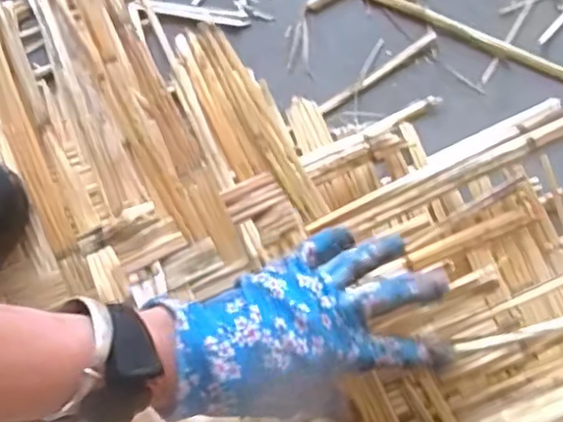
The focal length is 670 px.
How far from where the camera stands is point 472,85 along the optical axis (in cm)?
51.1

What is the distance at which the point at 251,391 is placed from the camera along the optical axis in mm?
363

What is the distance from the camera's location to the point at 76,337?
1.052ft

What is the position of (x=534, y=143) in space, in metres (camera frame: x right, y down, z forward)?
(0.170, -0.045, 0.441)

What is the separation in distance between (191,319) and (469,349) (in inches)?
7.30

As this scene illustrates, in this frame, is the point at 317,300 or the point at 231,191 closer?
the point at 317,300

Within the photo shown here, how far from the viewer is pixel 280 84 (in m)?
0.517

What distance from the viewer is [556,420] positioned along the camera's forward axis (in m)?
0.418

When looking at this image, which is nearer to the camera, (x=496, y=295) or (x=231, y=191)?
(x=496, y=295)

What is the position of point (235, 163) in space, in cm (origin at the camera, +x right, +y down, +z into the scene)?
(-3.3, -3.5, 48.8)

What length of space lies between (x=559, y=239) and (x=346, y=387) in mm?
188

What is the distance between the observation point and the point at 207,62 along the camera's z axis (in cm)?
51.0

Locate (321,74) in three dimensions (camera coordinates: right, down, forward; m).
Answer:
(0.031, -0.106, 0.518)

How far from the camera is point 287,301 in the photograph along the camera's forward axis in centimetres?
37.6

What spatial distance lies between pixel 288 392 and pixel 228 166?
183 millimetres

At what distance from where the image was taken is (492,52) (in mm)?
512

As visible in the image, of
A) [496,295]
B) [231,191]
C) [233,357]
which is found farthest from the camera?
[231,191]

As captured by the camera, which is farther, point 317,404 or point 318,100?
point 318,100

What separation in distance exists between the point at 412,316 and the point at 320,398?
0.274ft

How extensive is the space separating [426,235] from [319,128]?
0.382ft

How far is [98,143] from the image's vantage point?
1.675 feet

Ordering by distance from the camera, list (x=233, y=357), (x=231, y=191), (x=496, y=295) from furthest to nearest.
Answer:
(x=231, y=191) → (x=496, y=295) → (x=233, y=357)

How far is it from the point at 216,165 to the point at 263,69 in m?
0.093
